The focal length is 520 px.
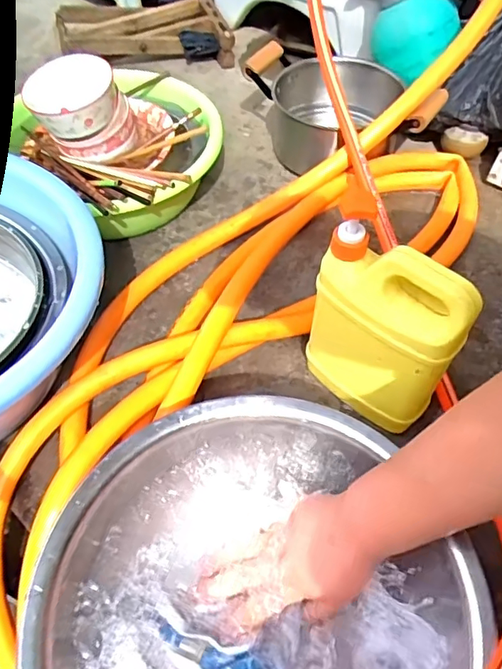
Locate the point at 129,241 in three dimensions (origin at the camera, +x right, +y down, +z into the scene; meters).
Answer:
(-0.180, -0.138, 0.765)

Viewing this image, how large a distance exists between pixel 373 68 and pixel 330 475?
2.283 ft

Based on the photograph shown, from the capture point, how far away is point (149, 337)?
0.664m

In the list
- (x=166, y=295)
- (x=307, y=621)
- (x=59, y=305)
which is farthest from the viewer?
(x=166, y=295)

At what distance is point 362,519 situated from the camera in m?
0.401

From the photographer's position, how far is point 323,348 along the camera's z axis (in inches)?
21.99

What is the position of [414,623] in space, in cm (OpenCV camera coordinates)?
(13.1, 23.3, 41.8)

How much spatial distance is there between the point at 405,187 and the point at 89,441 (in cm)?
59.9

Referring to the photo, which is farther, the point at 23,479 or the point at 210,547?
the point at 23,479

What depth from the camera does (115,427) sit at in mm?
550

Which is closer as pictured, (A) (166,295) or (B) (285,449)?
(B) (285,449)

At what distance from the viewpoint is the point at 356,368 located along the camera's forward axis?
1.753ft

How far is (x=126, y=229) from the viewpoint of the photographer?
73.4 cm

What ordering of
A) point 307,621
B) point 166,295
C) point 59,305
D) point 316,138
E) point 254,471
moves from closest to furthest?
point 307,621 → point 254,471 → point 59,305 → point 166,295 → point 316,138

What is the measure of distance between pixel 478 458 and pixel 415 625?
6.69 inches

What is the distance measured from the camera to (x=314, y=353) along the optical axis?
58.2 centimetres

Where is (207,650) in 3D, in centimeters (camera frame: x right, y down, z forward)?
(-3.6, 25.7, 42.2)

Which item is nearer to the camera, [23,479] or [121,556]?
[121,556]

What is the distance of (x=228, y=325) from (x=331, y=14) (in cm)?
70.8

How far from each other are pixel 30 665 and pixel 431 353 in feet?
1.277

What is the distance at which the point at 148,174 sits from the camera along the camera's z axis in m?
0.694

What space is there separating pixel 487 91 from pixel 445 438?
0.659 meters

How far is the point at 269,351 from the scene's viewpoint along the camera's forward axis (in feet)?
2.143
